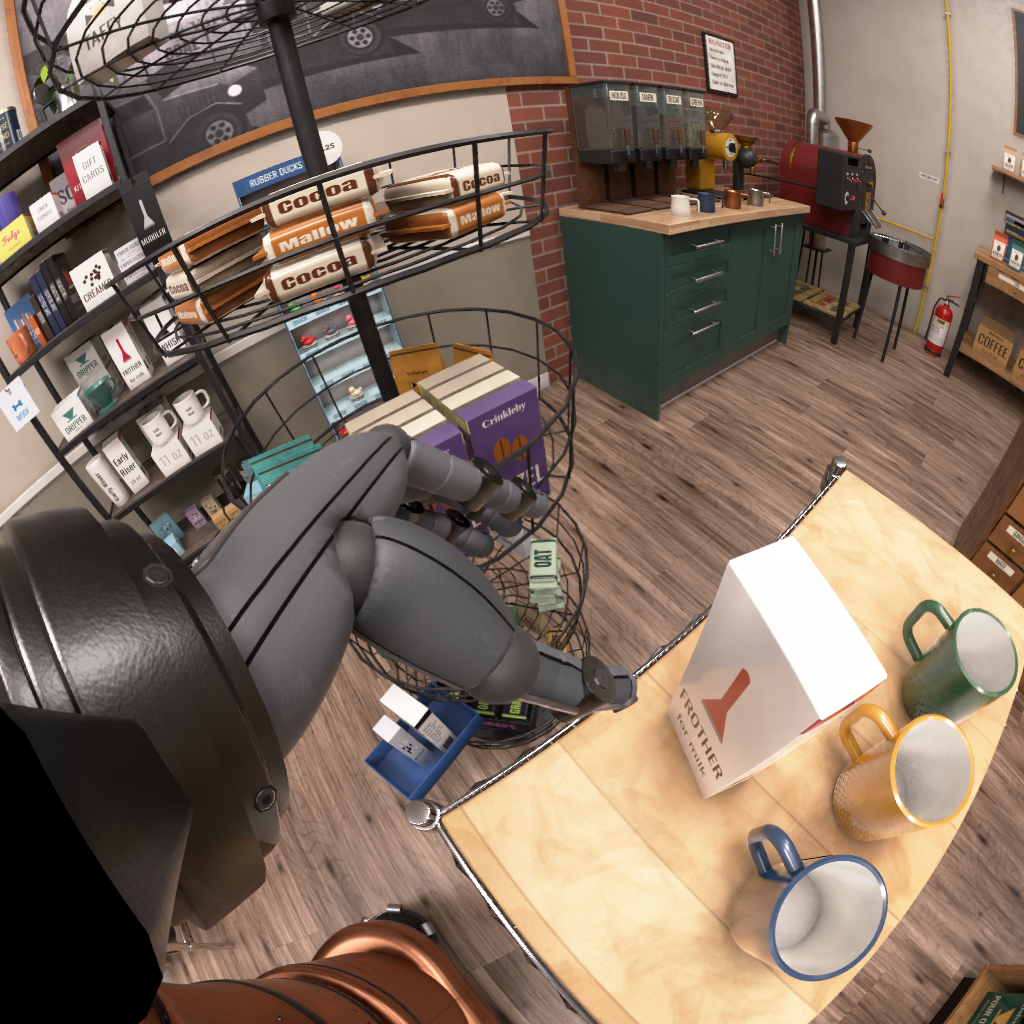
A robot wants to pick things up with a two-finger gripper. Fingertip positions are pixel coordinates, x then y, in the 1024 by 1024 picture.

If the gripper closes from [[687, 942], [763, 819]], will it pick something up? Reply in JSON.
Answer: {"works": false, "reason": "slips"}

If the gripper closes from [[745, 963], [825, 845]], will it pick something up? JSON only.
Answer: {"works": true}

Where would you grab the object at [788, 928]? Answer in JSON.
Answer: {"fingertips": [[754, 968], [829, 846]]}

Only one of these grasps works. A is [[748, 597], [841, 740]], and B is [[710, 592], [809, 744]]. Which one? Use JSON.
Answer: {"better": "B", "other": "finger_hits_object"}

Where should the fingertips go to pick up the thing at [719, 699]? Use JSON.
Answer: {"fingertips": [[714, 589], [805, 746]]}

